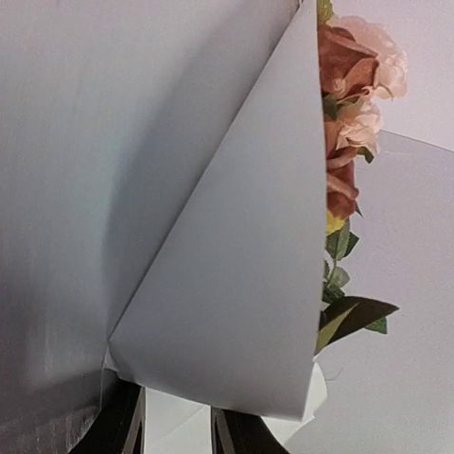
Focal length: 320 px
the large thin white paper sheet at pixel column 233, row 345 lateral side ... right
